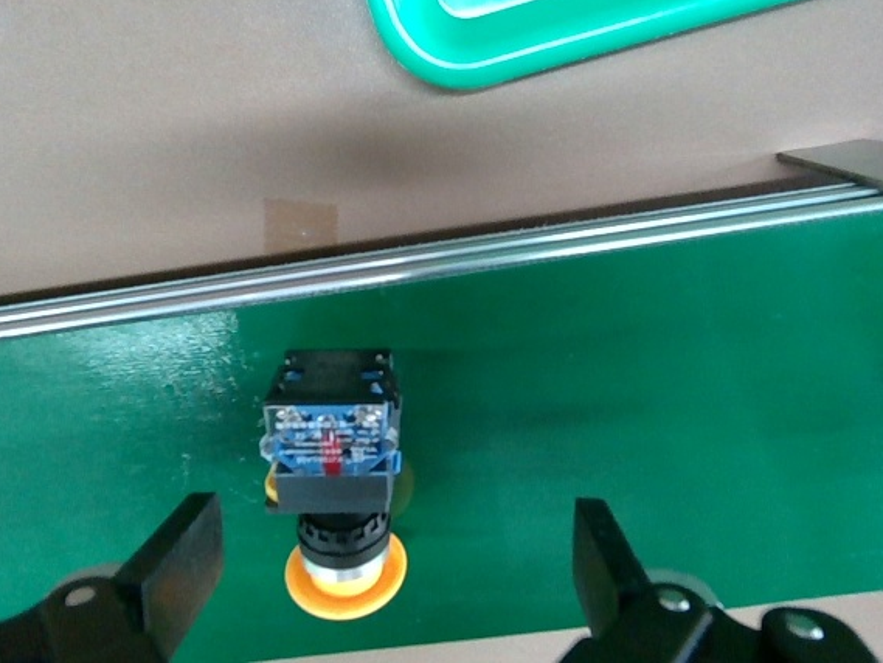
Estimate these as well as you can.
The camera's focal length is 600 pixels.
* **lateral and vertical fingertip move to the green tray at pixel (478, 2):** Right: 24 mm / up: 155 mm
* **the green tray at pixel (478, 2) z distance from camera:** 208 mm
